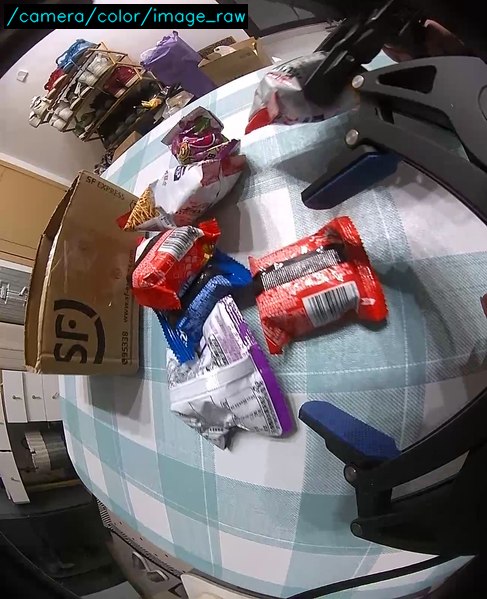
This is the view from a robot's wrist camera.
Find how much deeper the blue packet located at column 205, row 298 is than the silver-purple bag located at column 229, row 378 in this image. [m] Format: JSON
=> {"estimate_m": 0.031}
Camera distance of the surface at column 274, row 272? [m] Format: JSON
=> {"estimate_m": 0.128}
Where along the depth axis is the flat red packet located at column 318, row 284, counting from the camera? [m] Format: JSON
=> {"estimate_m": 0.116}
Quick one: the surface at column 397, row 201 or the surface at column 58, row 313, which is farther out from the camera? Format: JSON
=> {"estimate": "surface at column 58, row 313"}
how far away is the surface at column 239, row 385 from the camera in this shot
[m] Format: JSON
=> {"estimate_m": 0.119}
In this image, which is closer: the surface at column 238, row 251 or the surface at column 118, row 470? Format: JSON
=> {"estimate": "surface at column 238, row 251"}
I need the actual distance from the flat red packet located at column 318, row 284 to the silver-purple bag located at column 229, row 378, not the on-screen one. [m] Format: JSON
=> {"estimate_m": 0.068}
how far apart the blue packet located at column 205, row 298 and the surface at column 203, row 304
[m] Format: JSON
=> {"estimate_m": 0.004}
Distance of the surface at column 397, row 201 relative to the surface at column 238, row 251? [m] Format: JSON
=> {"estimate_m": 0.130}
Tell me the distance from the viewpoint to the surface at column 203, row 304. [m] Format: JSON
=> {"estimate_m": 0.150}
